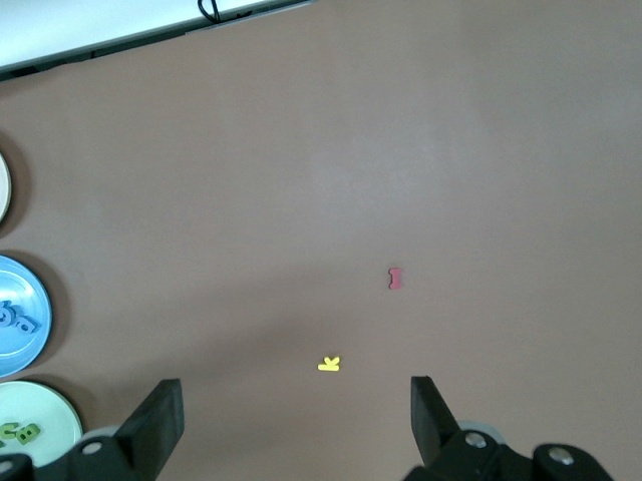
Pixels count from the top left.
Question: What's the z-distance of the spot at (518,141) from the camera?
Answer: Somewhere near 0.601 m.

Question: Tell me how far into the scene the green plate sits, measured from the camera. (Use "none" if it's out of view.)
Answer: Estimated at 0.623 m.

